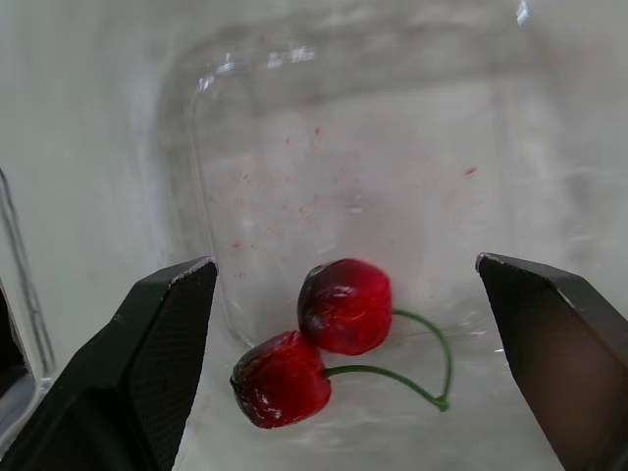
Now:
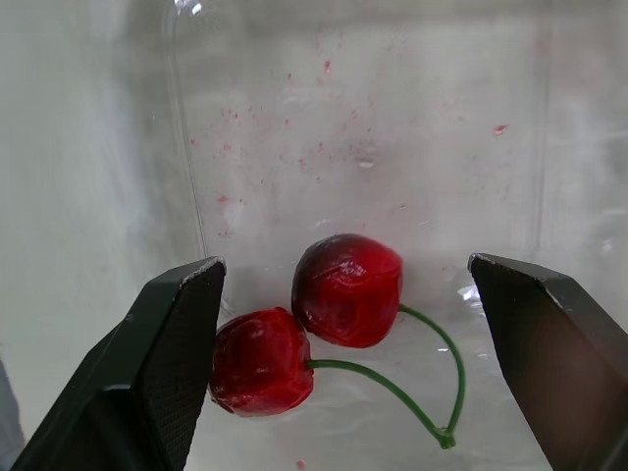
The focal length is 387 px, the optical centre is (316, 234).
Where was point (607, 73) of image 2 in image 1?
[557, 121]
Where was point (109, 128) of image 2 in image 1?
[144, 190]
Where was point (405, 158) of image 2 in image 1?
[390, 202]
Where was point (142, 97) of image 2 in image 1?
[170, 165]
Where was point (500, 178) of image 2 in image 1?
[475, 214]
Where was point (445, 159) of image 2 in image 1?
[425, 200]
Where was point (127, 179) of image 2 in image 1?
[158, 231]
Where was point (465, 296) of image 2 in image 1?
[454, 321]
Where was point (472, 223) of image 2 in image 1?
[453, 254]
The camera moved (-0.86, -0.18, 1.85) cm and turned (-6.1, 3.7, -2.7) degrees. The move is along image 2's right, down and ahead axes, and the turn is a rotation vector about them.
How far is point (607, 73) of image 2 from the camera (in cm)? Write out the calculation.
In image 1: (557, 121)
Lens distortion: small
Without the rotation = (557, 121) rotated by (6.1, -3.7, 2.7) degrees = (537, 91)
Parallax in x = 537 - 607 = -70 px
Pixels from centre = 537 - 316 = 221 px
Depth = (focal length * move right - pixels from centre * move ahead) / parallax = (387 * (-0.86) - 221 * 1.85) / (-70) = (-332.82 - 408.85) / (-70) = -741.67 / (-70) = 10.6 cm
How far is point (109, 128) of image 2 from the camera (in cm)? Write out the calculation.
In image 1: (144, 190)
Lens distortion: small
Without the rotation = (144, 190) rotated by (6.1, -3.7, 2.7) degrees = (113, 136)
Parallax in y = 136 - 128 = 8 px, too small to triangulate
Estimated depth ≈ 10.9 cm
